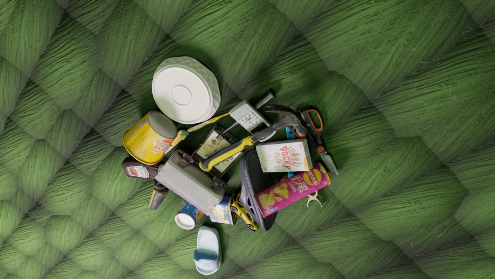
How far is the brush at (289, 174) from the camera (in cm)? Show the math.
Opposite edges: (289, 126), (284, 179)
True size parallel to the image plane ≈ 15.6 cm
Apparent size = √((289 - 284)² + (179 - 126)²) = 53 px
Focal length ≈ 350 px
Distance from the camera = focal length · true size / apparent size = 350 · 15.6 / 53 = 103.0 cm
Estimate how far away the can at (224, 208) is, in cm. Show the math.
Opposite edges: (225, 195), (225, 223)
True size parallel to the image plane ≈ 9.7 cm
Apparent size = 223 - 195 = 28 px
Distance from the camera = focal length · true size / apparent size = 350 · 9.7 / 28 = 121.2 cm
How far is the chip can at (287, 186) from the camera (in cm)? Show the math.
Opposite edges: (259, 207), (327, 172)
True size parallel to the image plane ≈ 21.6 cm
Apparent size = √((327 - 259)² + (207 - 172)²) = 76 px
Distance from the camera = focal length · true size / apparent size = 350 · 21.6 / 76 = 99.5 cm
